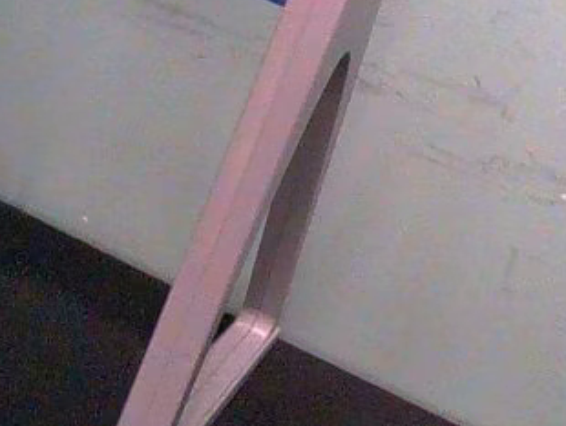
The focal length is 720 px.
> Of the point at <324, 399> and the point at <298, 130>, which has the smaller depth? Use a full sentence.
In the comparison between the point at <324, 399> and the point at <298, 130>, the closer to the camera is the point at <298, 130>.
> I'd like the distance from the camera to the point at <4, 17>. Use a full sentence.
From the viewpoint of this photo, the point at <4, 17> is 17.9 inches away.
> I'd like the distance from the camera to the point at <262, 48>. Use a full sentence.
The distance between the camera and the point at <262, 48> comes out to 16.2 inches.
> What is the depth value of the point at <205, 97>? Use a full sentence.
The camera sees the point at <205, 97> at a depth of 16.9 inches.
> how far away is the point at <136, 22> from the camera in this shot
Use a full sentence.
In camera coordinates, the point at <136, 22> has a depth of 16.9 inches.
